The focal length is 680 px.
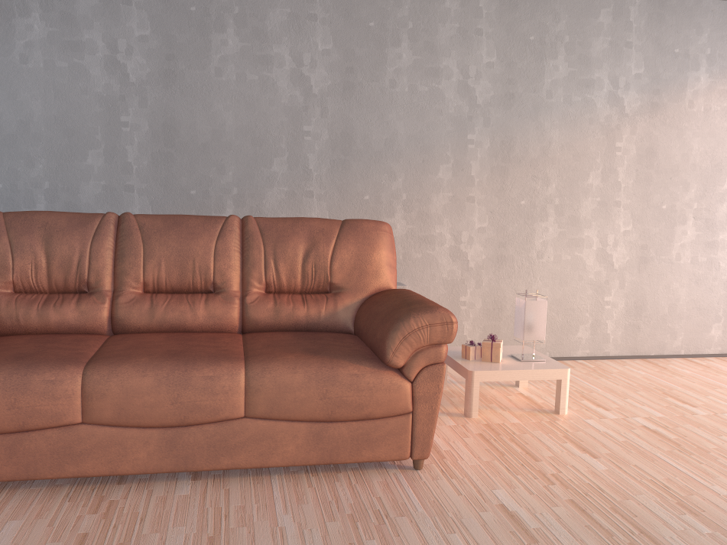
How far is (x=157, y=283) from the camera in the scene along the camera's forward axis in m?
3.06

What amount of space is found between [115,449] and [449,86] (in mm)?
2959

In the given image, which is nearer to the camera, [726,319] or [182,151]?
[182,151]

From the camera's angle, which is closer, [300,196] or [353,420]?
[353,420]

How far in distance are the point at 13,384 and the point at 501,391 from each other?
2.50 meters

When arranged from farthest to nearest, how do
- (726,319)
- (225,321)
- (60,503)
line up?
(726,319) → (225,321) → (60,503)

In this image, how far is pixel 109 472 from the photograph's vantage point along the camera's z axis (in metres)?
2.42

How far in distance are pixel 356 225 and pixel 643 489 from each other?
170cm

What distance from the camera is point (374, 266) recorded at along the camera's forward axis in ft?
10.7

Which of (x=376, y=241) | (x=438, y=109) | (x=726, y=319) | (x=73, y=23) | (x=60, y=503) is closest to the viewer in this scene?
(x=60, y=503)

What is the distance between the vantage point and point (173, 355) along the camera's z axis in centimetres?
254

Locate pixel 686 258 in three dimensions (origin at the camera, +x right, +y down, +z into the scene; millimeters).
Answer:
(2282, -97, 4750)

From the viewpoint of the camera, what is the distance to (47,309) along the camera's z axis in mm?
2880

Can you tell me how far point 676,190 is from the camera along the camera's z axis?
4.67 meters

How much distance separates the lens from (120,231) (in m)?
3.09

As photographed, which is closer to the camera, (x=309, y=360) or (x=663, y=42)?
(x=309, y=360)

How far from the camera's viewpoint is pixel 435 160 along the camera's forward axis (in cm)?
432

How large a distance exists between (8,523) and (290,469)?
3.20 ft

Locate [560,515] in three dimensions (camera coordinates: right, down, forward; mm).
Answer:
(679, 837, 2316)

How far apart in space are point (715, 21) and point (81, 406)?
4576 millimetres

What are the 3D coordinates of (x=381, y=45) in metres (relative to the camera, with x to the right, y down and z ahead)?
(0.11, -1.39, 4.17)

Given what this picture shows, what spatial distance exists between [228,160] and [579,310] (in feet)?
8.32

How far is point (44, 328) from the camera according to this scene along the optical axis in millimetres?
2875
